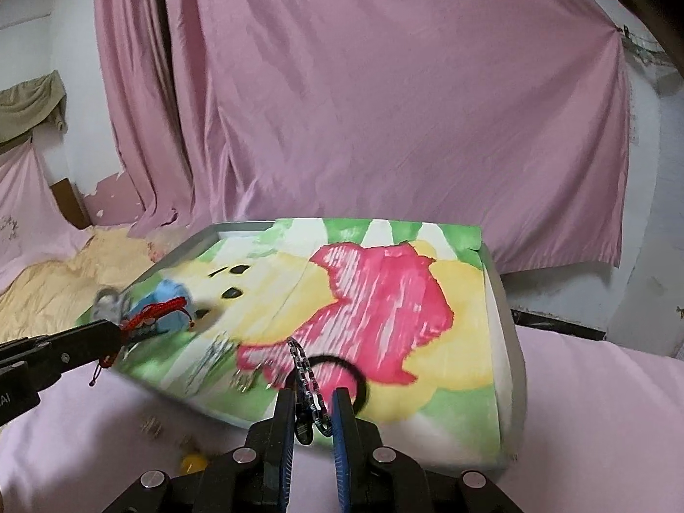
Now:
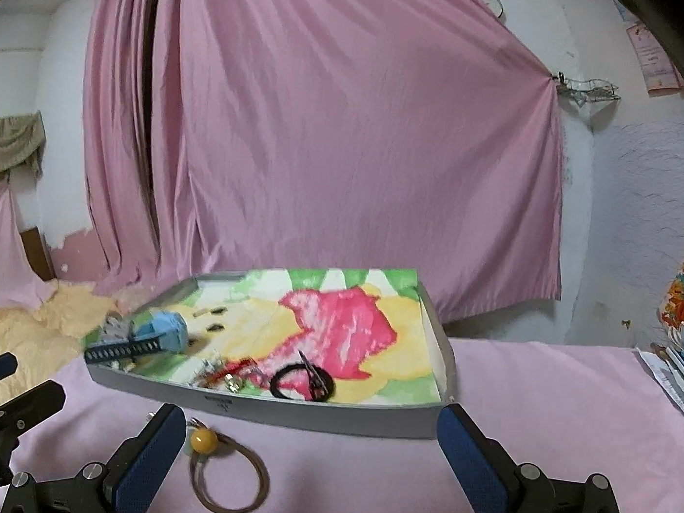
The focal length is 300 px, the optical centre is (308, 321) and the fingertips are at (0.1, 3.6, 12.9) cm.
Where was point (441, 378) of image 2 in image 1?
[505, 397]
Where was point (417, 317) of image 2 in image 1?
[479, 292]
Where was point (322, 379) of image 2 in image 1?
[353, 381]
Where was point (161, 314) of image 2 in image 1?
[162, 284]
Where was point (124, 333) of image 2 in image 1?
[117, 315]
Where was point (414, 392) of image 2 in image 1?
[467, 414]
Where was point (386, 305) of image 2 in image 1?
[442, 271]
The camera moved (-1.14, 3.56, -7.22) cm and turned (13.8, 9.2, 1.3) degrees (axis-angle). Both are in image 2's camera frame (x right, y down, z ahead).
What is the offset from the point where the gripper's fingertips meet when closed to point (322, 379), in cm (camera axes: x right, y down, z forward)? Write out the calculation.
Match in image 1: (353, 381)
Lens distortion: small
Corrected for the turn = (353, 381) rotated by (-13.8, -9.2, -1.3) degrees = (308, 460)
Disparity in y = 460 - 379 = 81 px
Pixels from centre = 460 - 321 = 139 px
Depth = (focal length × move down - pixels from centre × move ahead) / disparity = (300 × 3.56 - 139 × (-7.22)) / 81 = (1068 - (-1003.58)) / 81 = 2071.58 / 81 = 25.6 cm
Right of the camera = (x - centre x) × depth / focal length = (322 - 308) × 25.6 / 300 = 1.2 cm
Down from the camera = (y - centre y) × depth / focal length = (379 - 321) × 25.6 / 300 = 4.9 cm
From the fingertips = (right, down, depth) - fingertips = (1.2, 4.9, 25.6) - (0.1, 3.6, 12.9) = (1.1, 1.3, 12.7) cm
Between the fingers? no
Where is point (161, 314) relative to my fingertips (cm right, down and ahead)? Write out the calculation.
Match in image 1: (162, 284)
Lens distortion: noticeable, but triangulation still works here
Corrected for the turn = (162, 284) rotated by (-13.8, -9.2, -1.3) degrees = (96, 361)
Disparity in x = 96 - 161 = -65 px
Pixels from centre = 96 - 308 = -212 px
Depth = (focal length × move right - pixels from centre × move ahead) / disparity = (300 × (-1.14) - (-212) × (-7.22)) / (-65) = (-342 - 1530.64) / (-65) = -1872.64 / (-65) = 28.8 cm
Right of the camera ≈ -15.4 cm
Down from the camera ≈ -0.7 cm
From the fingertips = (right, down, depth) - fingertips = (-15.4, -0.7, 28.8) - (0.1, 3.6, 12.9) = (-15.5, -4.3, 15.9) cm
Between the fingers? no
